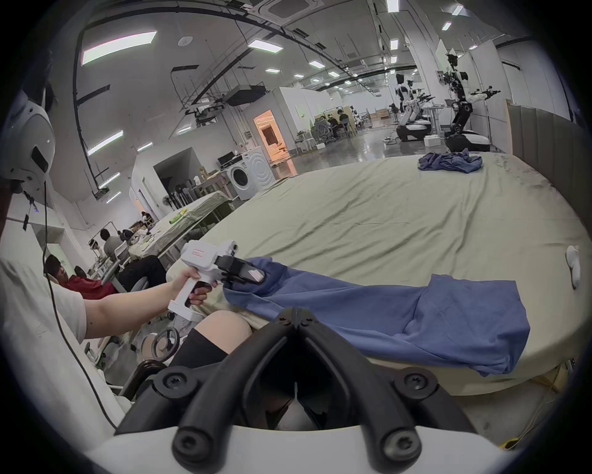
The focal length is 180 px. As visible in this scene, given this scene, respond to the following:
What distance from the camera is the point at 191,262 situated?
0.37 m

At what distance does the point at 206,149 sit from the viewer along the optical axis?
6.43m

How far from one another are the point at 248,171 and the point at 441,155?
281.3 centimetres

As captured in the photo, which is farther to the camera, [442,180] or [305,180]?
[305,180]

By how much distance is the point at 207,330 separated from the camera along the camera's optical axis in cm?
27.9

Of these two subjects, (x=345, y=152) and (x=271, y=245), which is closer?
(x=271, y=245)

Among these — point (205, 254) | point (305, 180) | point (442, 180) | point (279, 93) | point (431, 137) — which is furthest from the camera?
point (279, 93)

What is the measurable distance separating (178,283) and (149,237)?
66.66 inches

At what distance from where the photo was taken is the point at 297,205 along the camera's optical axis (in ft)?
2.67

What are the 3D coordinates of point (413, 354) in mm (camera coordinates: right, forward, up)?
(153, 160, -151)

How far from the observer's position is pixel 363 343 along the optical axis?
21.5cm

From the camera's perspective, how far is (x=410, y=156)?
2.829ft

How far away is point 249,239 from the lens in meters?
0.71

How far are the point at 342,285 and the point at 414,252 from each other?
0.19 meters

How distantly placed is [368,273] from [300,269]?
17.0cm

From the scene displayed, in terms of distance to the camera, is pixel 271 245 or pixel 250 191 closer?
pixel 271 245

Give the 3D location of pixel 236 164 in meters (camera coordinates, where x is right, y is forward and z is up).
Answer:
(-1.061, 2.829, 1.295)

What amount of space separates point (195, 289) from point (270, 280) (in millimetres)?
189

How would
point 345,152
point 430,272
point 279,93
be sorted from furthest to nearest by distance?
1. point 279,93
2. point 345,152
3. point 430,272

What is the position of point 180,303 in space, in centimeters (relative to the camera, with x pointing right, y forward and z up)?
(-27.3, 33.8, -15.6)

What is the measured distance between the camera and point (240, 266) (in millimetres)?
386

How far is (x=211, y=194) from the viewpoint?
1.84m

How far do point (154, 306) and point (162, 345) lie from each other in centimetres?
51.4
